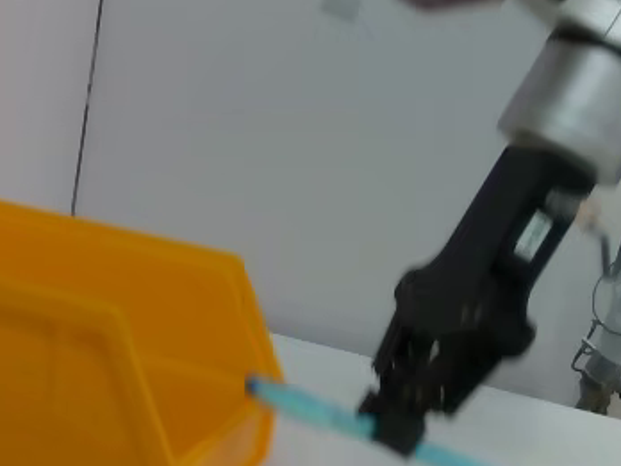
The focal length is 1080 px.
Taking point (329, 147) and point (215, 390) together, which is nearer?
point (215, 390)

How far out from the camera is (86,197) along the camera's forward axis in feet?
2.98

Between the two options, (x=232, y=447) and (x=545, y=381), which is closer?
(x=232, y=447)

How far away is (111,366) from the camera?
423 mm

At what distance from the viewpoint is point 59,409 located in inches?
17.09

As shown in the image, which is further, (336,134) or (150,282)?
(336,134)

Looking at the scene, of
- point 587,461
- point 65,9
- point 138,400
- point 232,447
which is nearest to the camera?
point 138,400

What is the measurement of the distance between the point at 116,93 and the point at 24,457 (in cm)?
49.5

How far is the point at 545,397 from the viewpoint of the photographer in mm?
858

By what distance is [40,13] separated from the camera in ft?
2.59

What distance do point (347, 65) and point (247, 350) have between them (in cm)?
36.2

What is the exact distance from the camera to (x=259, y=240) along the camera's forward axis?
87.7 cm

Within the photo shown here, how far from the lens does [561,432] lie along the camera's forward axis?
29.53 inches

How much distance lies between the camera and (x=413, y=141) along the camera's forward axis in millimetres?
838

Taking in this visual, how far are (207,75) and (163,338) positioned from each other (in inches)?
14.50

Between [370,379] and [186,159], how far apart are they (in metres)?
0.24

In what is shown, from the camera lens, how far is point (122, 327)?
41.7cm

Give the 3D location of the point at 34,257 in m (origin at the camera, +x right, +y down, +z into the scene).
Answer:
(-0.144, 0.013, 0.563)

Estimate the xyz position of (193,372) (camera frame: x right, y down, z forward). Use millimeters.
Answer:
(-59, 70, 546)

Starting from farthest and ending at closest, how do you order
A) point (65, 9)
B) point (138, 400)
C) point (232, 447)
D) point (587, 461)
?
point (65, 9)
point (587, 461)
point (232, 447)
point (138, 400)

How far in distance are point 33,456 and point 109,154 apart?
1.596ft

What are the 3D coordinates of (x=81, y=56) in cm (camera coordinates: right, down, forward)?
(-18.6, -14.4, 87.1)

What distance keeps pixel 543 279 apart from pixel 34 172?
0.40m
